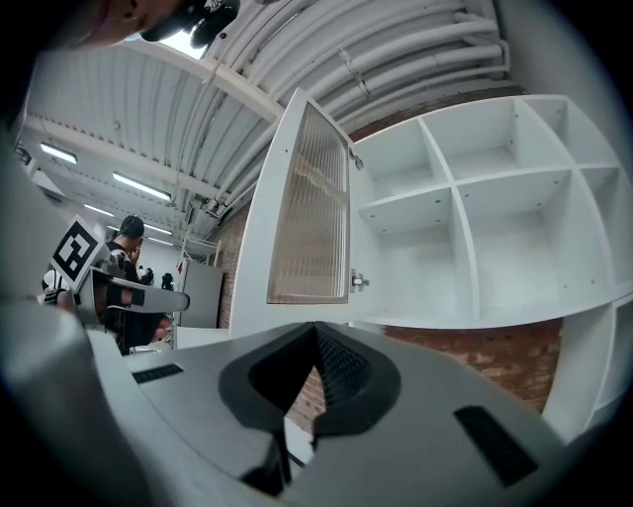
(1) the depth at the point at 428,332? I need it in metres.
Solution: 0.445 metres.
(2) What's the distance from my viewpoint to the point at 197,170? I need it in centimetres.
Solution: 188.1 centimetres.
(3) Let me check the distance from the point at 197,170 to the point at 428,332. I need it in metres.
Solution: 3.207 metres.
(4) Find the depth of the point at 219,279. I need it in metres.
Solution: 1.844 metres.
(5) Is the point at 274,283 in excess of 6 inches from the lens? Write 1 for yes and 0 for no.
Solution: 1
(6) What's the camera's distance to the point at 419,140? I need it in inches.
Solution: 16.5 inches.
